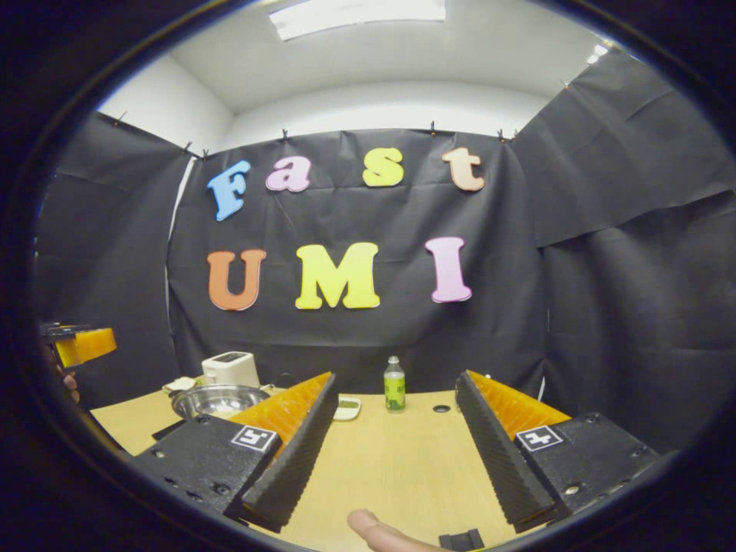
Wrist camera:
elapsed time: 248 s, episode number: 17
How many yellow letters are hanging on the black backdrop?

There are two yellow letters on the backdrop.

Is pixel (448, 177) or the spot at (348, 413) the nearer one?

The spot at (348, 413)

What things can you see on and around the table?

Bottle, metal bowl, white toaster, small dish, gripper jaws, finger, colourful letters, black curtains

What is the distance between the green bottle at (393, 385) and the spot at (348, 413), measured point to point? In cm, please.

17.7 centimetres

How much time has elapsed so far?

The elapsed time is 248 seconds.

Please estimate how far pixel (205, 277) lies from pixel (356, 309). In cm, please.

73.3 centimetres

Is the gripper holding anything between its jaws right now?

No, the gripper's jaws are open and not holding anything.

